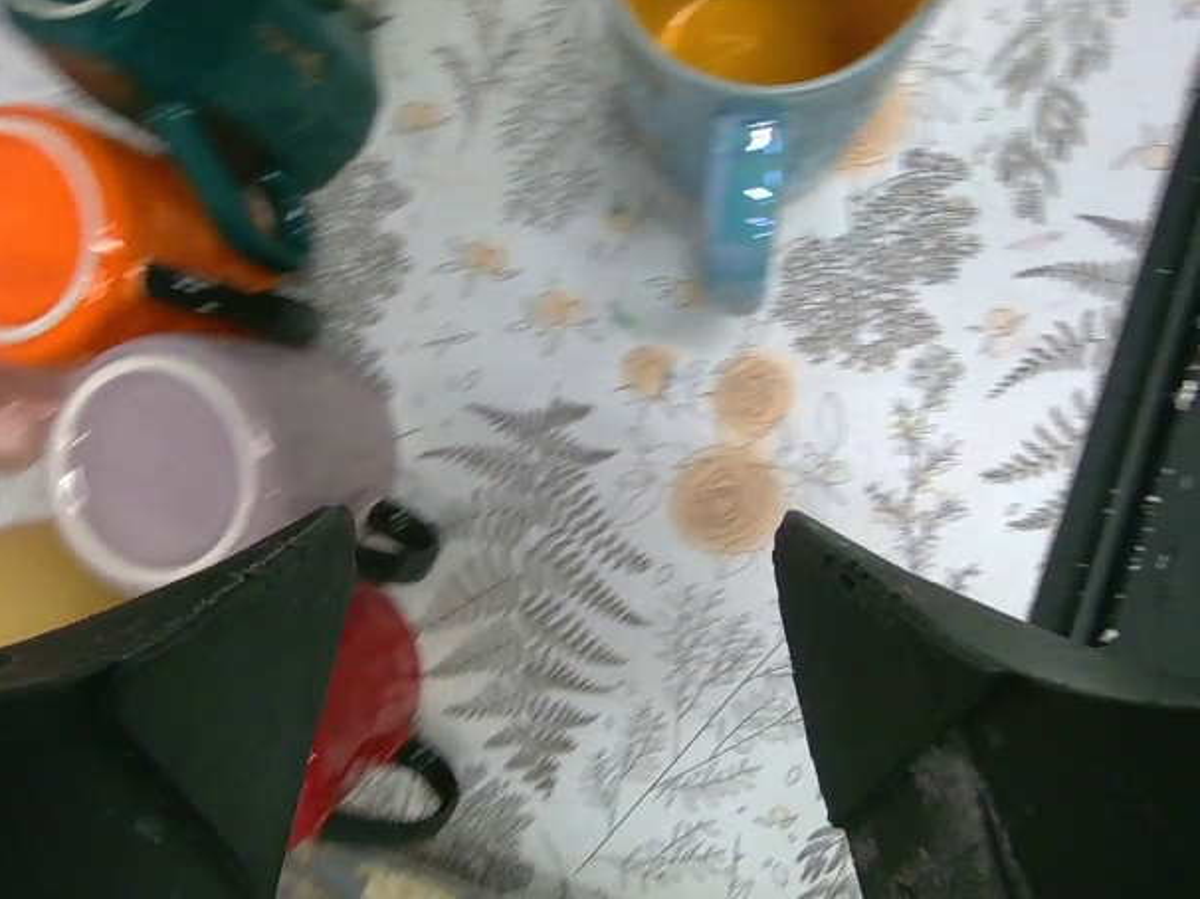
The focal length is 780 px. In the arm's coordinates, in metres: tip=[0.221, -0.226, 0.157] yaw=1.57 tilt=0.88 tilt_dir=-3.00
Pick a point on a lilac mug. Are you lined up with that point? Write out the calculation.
Lilac mug: pixel (151, 468)
Going straight down, the gripper lands at: (625, 483)
Gap right in the image ≈ -0.138 m
Gap up in the image ≈ 0.006 m
Image right, in the arm's axes = (cos(yaw), sin(yaw)) = (cos(1.57), sin(1.57)) = (0.001, 1.000)
Image up, in the arm's axes = (-sin(yaw), cos(yaw)) = (-1.000, 0.001)
Move = gap right × image right + gap up × image up = -0.138 × (0.001, 1.000) + 0.006 × (-1.000, 0.001) = (-0.006, -0.138) m
Goal = tip + move = (0.221, -0.226) + (-0.006, -0.138) = (0.215, -0.364) m
Length of the move = √((-0.006)² + (-0.138)²) = 0.138 m
Lined up (within 0.02 m)? 0.138 ≥ 0.02, so no
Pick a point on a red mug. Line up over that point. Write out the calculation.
Red mug: pixel (361, 709)
Going straight down, the gripper lands at: (625, 483)
Gap right in the image ≈ -0.085 m
Gap up in the image ≈ -0.077 m
Image right, in the arm's axes = (cos(yaw), sin(yaw)) = (cos(1.57), sin(1.57)) = (0.001, 1.000)
Image up, in the arm's axes = (-sin(yaw), cos(yaw)) = (-1.000, 0.001)
Move = gap right × image right + gap up × image up = -0.085 × (0.001, 1.000) + (-0.077) × (-1.000, 0.001) = (0.077, -0.085) m
Goal = tip + move = (0.221, -0.226) + (0.077, -0.085) = (0.298, -0.311) m
Length of the move = √(0.077² + (-0.085)²) = 0.115 m
Lined up before moving (within 0.02 m)? 0.115 ≥ 0.02, so no
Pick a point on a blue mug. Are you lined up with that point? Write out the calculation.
Blue mug: pixel (765, 48)
Going straight down, the gripper lands at: (625, 483)
Gap right in the image ≈ 0.049 m
Gap up in the image ≈ 0.157 m
Image right, in the arm's axes = (cos(yaw), sin(yaw)) = (cos(1.57), sin(1.57)) = (0.001, 1.000)
Image up, in the arm's axes = (-sin(yaw), cos(yaw)) = (-1.000, 0.001)
Move = gap right × image right + gap up × image up = 0.049 × (0.001, 1.000) + 0.157 × (-1.000, 0.001) = (-0.157, 0.049) m
Goal = tip + move = (0.221, -0.226) + (-0.157, 0.049) = (0.064, -0.177) m
Length of the move = √((-0.157)² + 0.049²) = 0.164 m
Lined up (within 0.02 m)? 0.164 ≥ 0.02, so no
